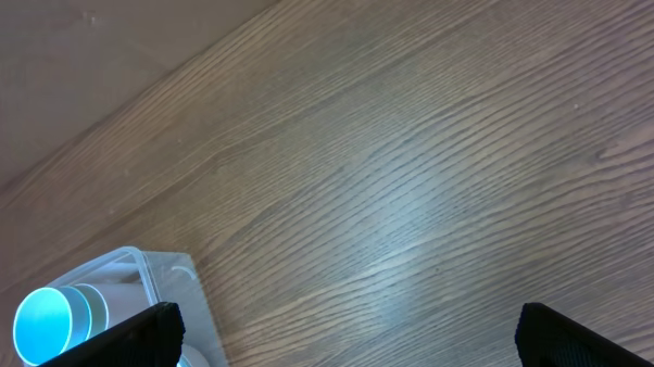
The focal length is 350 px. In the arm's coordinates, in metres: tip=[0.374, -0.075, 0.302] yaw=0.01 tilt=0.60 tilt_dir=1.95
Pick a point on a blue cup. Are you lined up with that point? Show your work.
Blue cup: pixel (51, 327)
Spot straight below the gripper: (412, 258)
Gap right in the image ≈ -0.363 m
Gap up in the image ≈ -0.071 m
Image right, in the arm's axes = (cos(yaw), sin(yaw)) = (cos(0.01), sin(0.01)) = (1.000, 0.010)
Image up, in the arm's axes = (-sin(yaw), cos(yaw)) = (-0.010, 1.000)
Move = gap right * image right + gap up * image up = -0.363 * (1.000, 0.010) + (-0.071) * (-0.010, 1.000) = (-0.362, -0.075) m
Target = tip + move = (0.374, -0.075) + (-0.362, -0.075) = (0.012, -0.150) m
Length of the move = sqrt((-0.362)^2 + (-0.075)^2) = 0.370 m
Lined up (within 0.02 m)? 0.370 >= 0.02, so no
